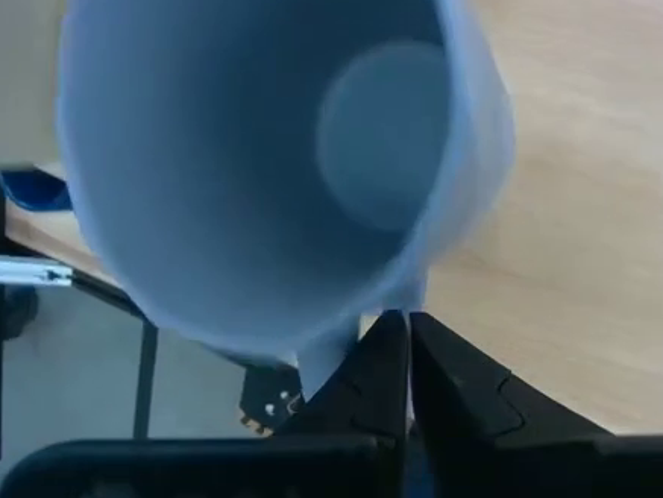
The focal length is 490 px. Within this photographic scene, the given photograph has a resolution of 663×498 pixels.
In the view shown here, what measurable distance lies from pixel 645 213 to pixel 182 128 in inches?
5.24

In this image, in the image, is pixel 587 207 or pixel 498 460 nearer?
pixel 498 460

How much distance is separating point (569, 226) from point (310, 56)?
0.096 m

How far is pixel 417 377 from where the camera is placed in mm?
88

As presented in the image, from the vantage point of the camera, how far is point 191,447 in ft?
0.120

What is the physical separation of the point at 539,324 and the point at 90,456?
0.150m

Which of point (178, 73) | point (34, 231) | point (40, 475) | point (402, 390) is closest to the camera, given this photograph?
point (40, 475)

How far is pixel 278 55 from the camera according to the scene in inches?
5.61

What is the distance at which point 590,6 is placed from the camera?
13.9 cm

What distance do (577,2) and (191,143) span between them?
119mm

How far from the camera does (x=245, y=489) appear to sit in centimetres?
3.6

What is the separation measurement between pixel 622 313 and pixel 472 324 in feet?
0.157

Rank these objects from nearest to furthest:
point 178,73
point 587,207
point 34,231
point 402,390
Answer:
point 402,390 < point 178,73 < point 587,207 < point 34,231

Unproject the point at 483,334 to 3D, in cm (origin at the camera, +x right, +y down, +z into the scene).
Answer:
(5.3, 3.0, 16.9)

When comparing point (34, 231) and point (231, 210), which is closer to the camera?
point (231, 210)

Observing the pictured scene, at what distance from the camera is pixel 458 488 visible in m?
0.068

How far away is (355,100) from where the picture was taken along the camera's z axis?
0.520 ft

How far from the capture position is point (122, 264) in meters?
0.107

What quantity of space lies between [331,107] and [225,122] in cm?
3.8

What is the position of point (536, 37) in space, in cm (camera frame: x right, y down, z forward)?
(6.3, -6.6, 14.7)

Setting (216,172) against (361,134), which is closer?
(216,172)

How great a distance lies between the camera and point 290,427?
62mm

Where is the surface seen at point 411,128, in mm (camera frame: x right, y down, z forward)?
(25, -38, 154)
